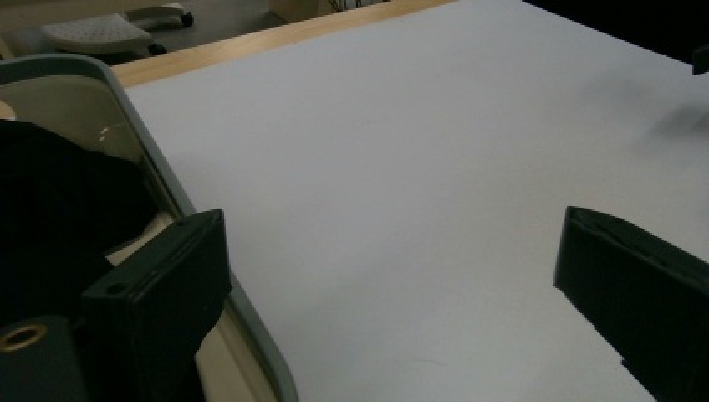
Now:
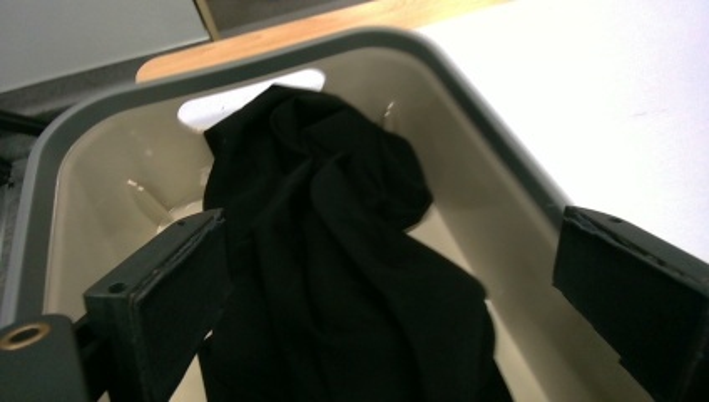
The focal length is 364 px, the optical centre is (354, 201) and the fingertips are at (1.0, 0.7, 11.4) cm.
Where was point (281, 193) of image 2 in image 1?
out of view
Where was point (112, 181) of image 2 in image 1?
out of view
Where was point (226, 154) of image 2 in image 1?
out of view
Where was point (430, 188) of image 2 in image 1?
[154, 201]
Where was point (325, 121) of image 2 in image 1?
[14, 146]
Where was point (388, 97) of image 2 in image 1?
[98, 122]
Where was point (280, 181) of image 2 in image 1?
out of view
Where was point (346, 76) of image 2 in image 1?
[38, 104]
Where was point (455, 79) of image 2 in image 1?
[118, 96]
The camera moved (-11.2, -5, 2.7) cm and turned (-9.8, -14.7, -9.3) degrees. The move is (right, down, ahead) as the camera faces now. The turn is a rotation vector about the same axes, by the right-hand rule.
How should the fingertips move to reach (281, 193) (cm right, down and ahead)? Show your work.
Match in image 1: out of view, so can't triangulate
Estimated depth ~ 17.4 cm
Right of the camera = (x - centre x) * depth / focal length = (281 - 354) * 17.4 / 364 = -3.5 cm
Down from the camera = (y - centre y) * depth / focal length = (193 - 201) * 17.4 / 364 = -0.4 cm
Offset = (right, down, depth) - fingertips = (-3.5, -0.4, 17.4) - (1.0, 0.7, 11.4) = (-4.5, -1.1, 6.0) cm
Between the fingers? no
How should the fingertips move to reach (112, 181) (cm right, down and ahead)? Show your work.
Match in image 1: out of view, so can't triangulate
Estimated depth ~ 19.3 cm
Right of the camera ~ -13.0 cm
Down from the camera ~ -1.0 cm
Offset = (right, down, depth) - fingertips = (-13.0, -1.0, 19.3) - (1.0, 0.7, 11.4) = (-14.0, -1.7, 7.9) cm
Between the fingers? no
